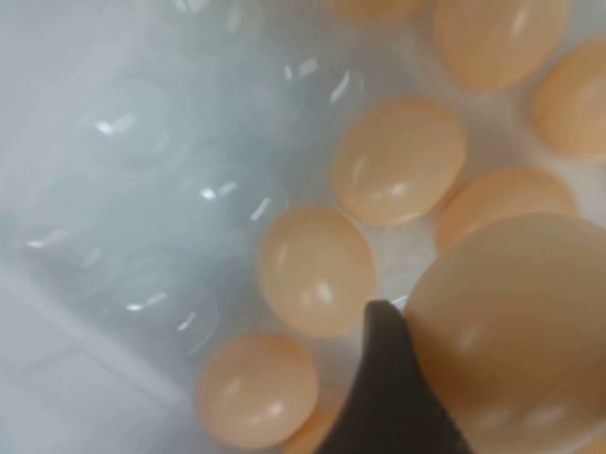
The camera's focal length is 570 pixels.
**Question:** The spot at x=360, y=282 is how far from the camera?
Options: 22.0 centimetres | 13.1 centimetres
**Answer:** 22.0 centimetres

**Question:** The eggs at x=314, y=269 is how far from the camera?
Options: 12.7 centimetres | 34.8 centimetres | 7.7 centimetres | 21.0 centimetres
**Answer:** 21.0 centimetres

**Question:** The spot at x=561, y=53 is how far from the camera?
Options: 36.1 centimetres | 21.3 centimetres
**Answer:** 21.3 centimetres

